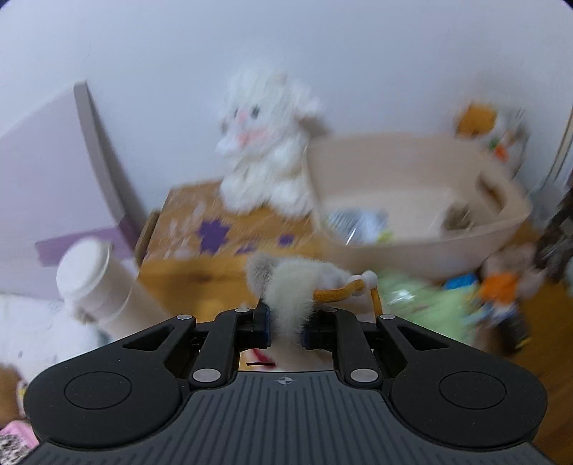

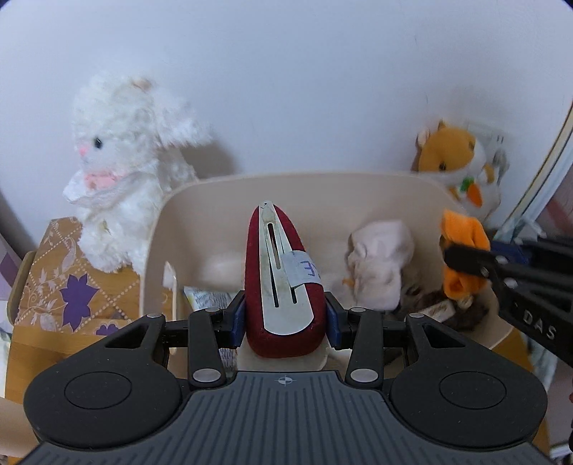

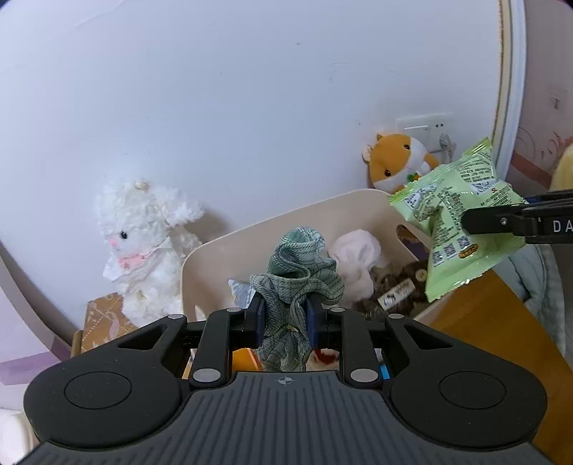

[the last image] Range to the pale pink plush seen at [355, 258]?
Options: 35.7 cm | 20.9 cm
35.7 cm
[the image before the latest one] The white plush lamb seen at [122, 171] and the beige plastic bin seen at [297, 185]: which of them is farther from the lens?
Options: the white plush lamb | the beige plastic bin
the beige plastic bin
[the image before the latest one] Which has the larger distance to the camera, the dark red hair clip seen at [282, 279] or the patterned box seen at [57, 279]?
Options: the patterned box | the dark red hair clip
the patterned box
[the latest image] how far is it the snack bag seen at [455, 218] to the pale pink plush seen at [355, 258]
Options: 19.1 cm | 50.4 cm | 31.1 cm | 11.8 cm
19.1 cm
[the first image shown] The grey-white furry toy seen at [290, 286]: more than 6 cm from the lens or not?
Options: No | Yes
Yes
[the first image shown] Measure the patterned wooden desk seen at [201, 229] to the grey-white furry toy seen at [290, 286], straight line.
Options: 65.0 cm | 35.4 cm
35.4 cm
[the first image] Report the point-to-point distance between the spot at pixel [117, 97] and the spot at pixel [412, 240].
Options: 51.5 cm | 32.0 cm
51.5 cm
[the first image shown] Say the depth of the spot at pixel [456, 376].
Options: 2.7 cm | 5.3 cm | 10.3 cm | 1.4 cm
5.3 cm
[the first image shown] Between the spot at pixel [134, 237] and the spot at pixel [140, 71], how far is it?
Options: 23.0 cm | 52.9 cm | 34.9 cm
34.9 cm
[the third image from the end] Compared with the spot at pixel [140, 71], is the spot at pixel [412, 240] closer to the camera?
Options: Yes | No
Yes
